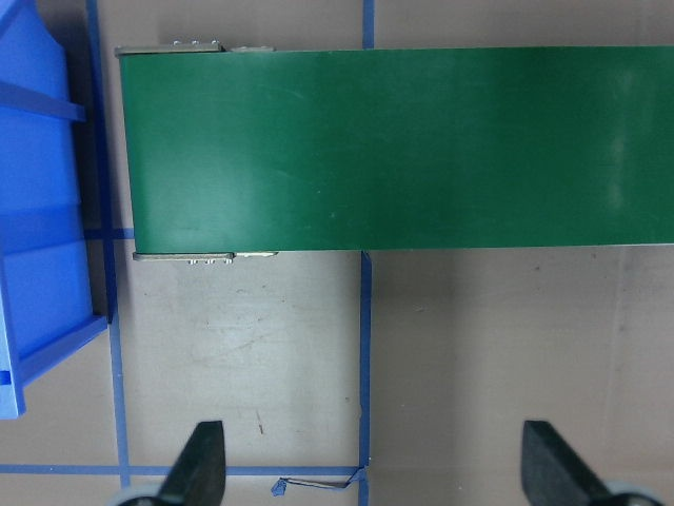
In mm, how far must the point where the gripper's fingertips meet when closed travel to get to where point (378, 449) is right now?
355

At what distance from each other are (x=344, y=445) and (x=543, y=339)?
0.722 feet

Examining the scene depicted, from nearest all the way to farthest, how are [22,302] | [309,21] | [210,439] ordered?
[210,439], [22,302], [309,21]

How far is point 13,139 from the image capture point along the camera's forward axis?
0.347 meters

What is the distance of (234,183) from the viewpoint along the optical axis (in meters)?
0.378

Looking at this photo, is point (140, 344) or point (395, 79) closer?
point (395, 79)

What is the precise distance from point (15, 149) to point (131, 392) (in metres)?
0.249

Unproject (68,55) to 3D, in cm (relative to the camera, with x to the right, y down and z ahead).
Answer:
(-23.9, -17.6, 42.9)

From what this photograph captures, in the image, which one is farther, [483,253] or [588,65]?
[483,253]

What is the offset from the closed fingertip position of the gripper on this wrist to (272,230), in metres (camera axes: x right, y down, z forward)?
(-0.065, -0.077, 0.223)

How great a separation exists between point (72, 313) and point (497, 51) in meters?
0.410

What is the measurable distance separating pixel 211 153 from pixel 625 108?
31.7 centimetres

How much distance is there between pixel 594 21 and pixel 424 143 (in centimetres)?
20.3

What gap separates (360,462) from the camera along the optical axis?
0.489 meters

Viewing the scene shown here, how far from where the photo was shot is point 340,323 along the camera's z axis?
0.467 meters

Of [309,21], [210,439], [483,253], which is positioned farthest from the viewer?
[483,253]

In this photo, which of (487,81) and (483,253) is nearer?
(487,81)

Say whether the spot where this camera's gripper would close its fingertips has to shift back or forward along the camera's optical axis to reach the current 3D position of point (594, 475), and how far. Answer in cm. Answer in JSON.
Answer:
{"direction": "back", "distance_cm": 4.6}

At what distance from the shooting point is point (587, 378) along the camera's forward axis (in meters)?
0.475

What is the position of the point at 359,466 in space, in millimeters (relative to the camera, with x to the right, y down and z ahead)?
(20, 212, 490)

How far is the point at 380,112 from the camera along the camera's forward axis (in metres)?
0.370

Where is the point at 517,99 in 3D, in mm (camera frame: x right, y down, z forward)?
(134, -117, 369)

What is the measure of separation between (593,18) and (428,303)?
0.948 feet

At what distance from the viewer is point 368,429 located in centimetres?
48.4

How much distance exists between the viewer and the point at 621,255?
0.456 m

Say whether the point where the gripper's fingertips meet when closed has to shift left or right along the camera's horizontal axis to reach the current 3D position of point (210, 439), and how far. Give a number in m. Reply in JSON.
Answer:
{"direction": "left", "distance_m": 0.047}

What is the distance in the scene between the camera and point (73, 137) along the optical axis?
434 mm
